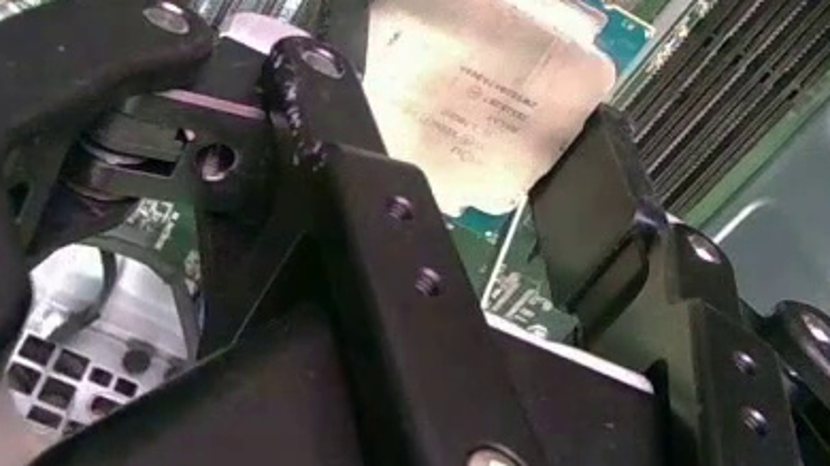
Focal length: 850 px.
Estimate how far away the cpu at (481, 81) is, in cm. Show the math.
Real span: about 4.3 cm
Edge pixels: (370, 18), (576, 134)
Span in the image = sqrt((576 - 370)^2 + (134 - 18)^2) = 236 px
Distance from the camera = focal length * real span / span in the image = 850 * 4.3 / 236 = 15.5 cm
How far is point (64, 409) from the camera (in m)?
0.293
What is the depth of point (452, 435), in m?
0.065
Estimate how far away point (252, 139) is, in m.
0.108
